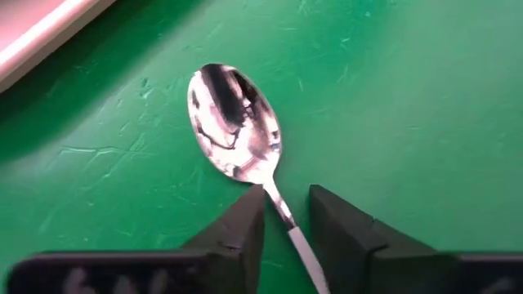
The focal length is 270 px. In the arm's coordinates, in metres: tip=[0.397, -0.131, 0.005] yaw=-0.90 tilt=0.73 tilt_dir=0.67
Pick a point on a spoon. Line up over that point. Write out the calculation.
Spoon: at (234, 123)
Spot straight below the gripper: (288, 195)
Error right in the picture ≈ -0.022 m
Error up in the picture ≈ 0.028 m
Picture right, in the arm's axes = (cos(yaw), sin(yaw)) = (cos(-0.90), sin(-0.90)) = (0.622, -0.783)
Picture up, in the arm's axes = (-sin(yaw), cos(yaw)) = (0.783, 0.622)
Move = error right * picture right + error up * picture up = -0.022 * (0.622, -0.783) + 0.028 * (0.783, 0.622) = (0.008, 0.035) m
Goal = tip + move = (0.397, -0.131) + (0.008, 0.035) = (0.405, -0.096) m
Distance to move = sqrt(0.008^2 + 0.035^2) = 0.036 m
Lined up already (within 0.02 m)? 0.036 >= 0.02, so no
